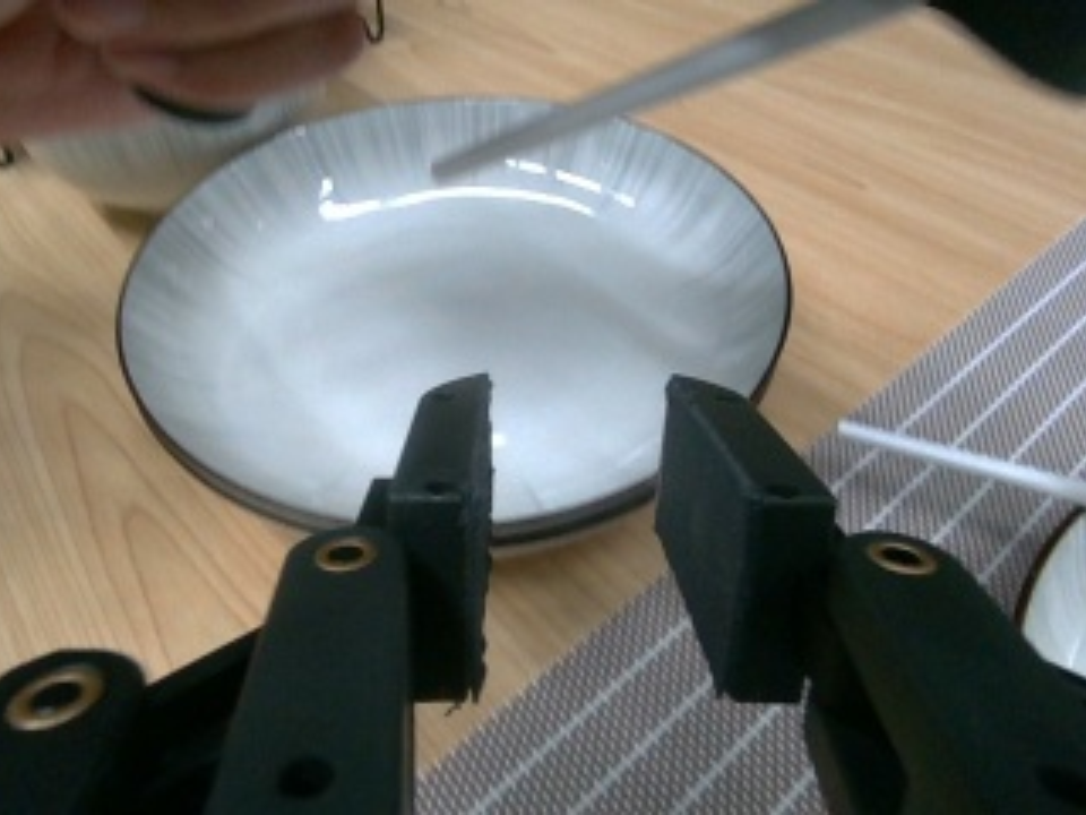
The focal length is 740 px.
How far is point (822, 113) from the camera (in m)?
0.332
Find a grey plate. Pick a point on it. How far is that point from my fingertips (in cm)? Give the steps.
Where the fingertips would meet: pixel (562, 449), depth ≈ 11.2 cm
Grey plate: pixel (296, 341), depth ≈ 22.3 cm
Ahead = object depth − fingertip depth = 22.3 − 11.2 = 11.1 cm
Right of the fingertips ≈ -7.1 cm
Down from the fingertips ≈ -2.6 cm
Total distance = √(ahead² + right² + down²) = √(11.1² + (-7.1)² + (-2.6)²) = 13.4 cm
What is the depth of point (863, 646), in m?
0.062
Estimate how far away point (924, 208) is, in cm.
28.0
